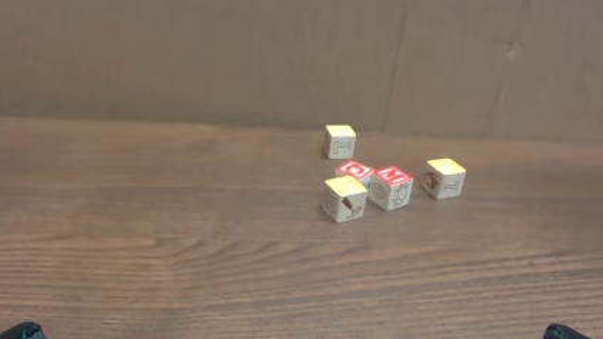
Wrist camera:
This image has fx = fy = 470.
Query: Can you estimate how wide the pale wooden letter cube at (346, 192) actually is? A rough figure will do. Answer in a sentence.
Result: From the image, the width of the pale wooden letter cube at (346, 192) is estimated at 4 cm.
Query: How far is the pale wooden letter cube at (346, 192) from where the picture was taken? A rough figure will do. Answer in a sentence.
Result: The scene depth at the pale wooden letter cube at (346, 192) is 43 cm.
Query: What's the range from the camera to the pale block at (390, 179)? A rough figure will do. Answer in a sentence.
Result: The scene depth at the pale block at (390, 179) is 45 cm.
